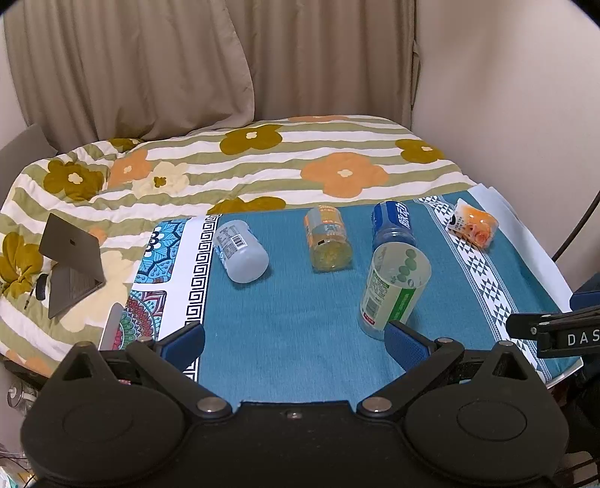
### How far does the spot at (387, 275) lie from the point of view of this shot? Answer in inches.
Approximately 10.5 in.

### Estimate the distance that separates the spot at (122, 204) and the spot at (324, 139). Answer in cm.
82.5 cm or so.

